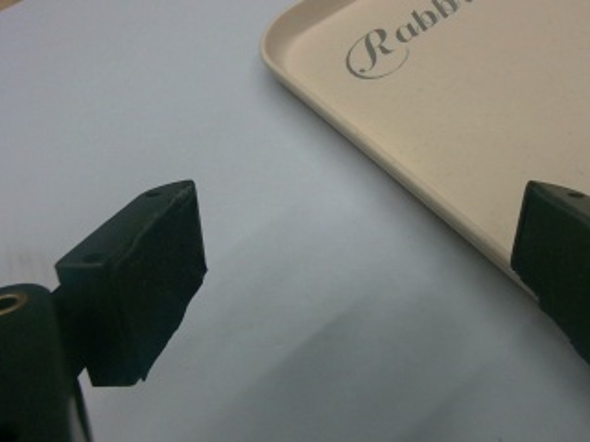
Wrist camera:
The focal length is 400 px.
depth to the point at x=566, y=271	76 millimeters
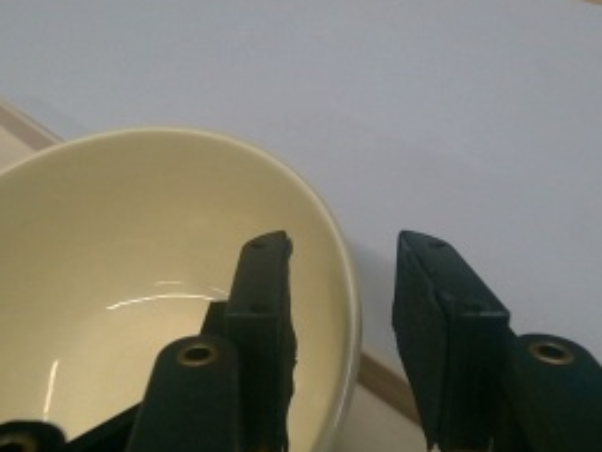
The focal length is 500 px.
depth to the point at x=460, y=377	73 millimeters
